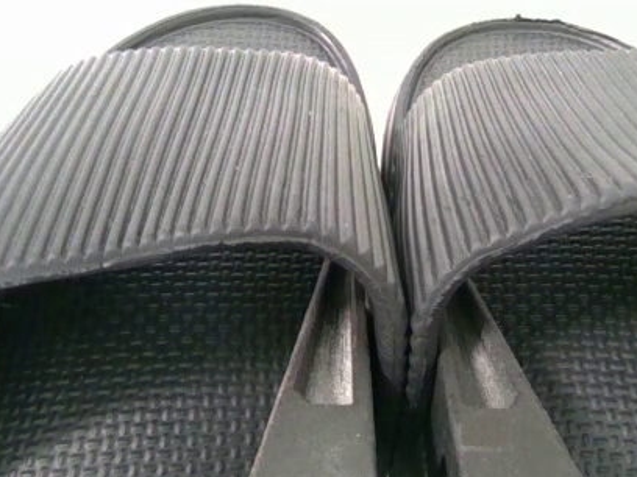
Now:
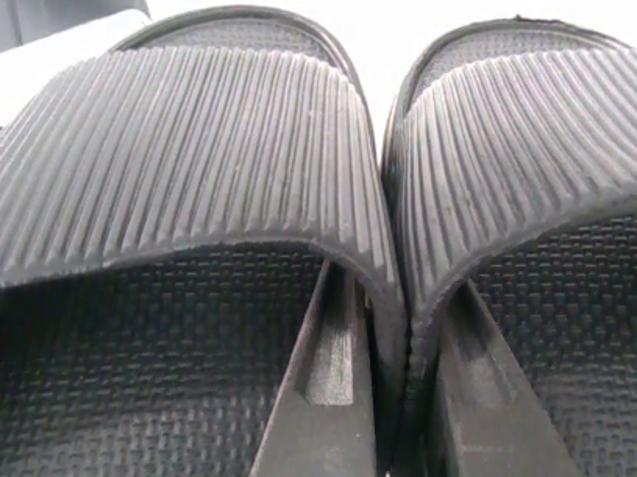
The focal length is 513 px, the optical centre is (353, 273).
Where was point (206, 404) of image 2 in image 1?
moved
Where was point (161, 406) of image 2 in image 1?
moved
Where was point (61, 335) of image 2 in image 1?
on the gripper
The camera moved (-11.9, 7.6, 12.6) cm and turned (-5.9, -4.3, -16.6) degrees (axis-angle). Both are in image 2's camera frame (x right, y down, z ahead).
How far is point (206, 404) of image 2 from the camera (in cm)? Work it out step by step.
Same point in image 1: it moved, so can't triangulate
Estimated depth ≈ 10.2 cm
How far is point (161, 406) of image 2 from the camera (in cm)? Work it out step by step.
Same point in image 1: it moved, so can't triangulate
Estimated depth ≈ 10.1 cm
